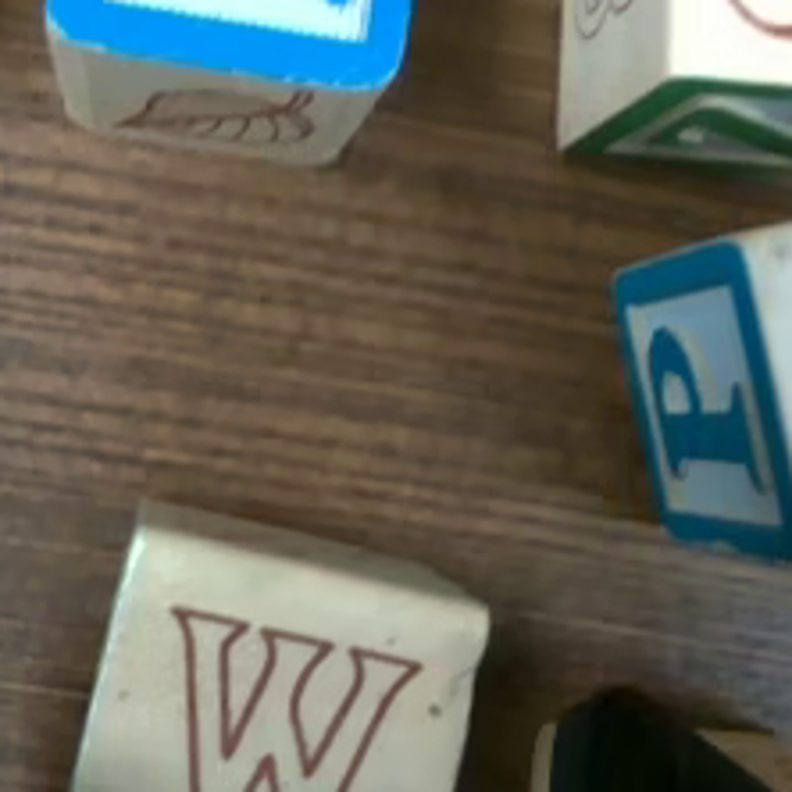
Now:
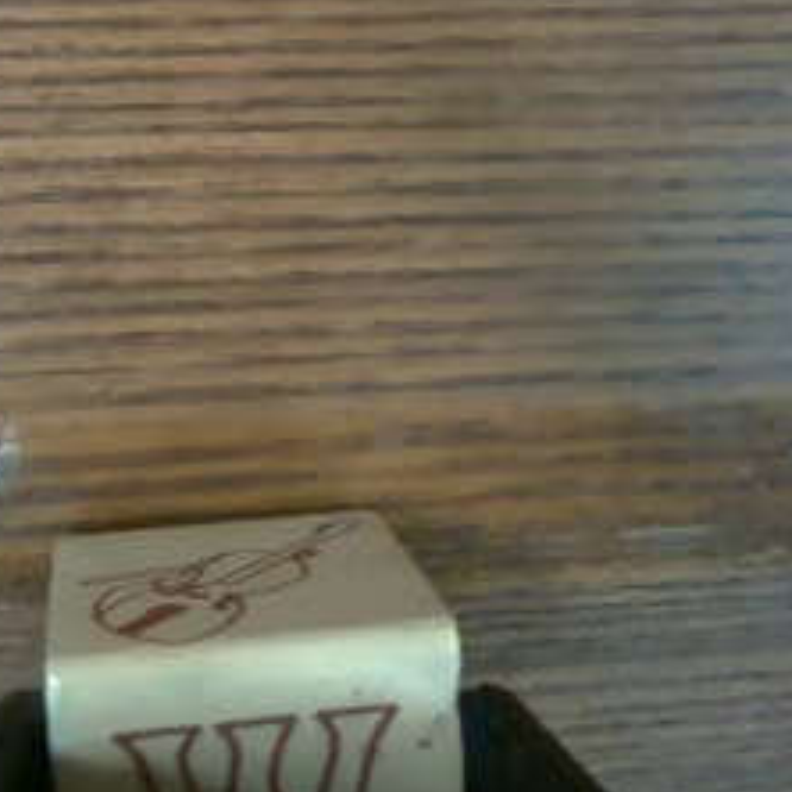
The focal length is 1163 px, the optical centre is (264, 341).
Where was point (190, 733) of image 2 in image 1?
moved
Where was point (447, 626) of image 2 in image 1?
moved
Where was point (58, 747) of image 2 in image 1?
on the gripper
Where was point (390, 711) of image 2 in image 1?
moved
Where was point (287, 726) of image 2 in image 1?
moved
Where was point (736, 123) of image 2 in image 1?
out of view
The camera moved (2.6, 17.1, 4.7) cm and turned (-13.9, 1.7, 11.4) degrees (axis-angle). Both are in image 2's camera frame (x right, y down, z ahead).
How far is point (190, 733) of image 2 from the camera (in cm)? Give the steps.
Same point in image 1: it moved, so can't triangulate
Estimated depth ≈ 8.1 cm
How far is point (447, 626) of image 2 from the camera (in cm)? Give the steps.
Same point in image 1: it moved, so can't triangulate
Estimated depth ≈ 8.5 cm
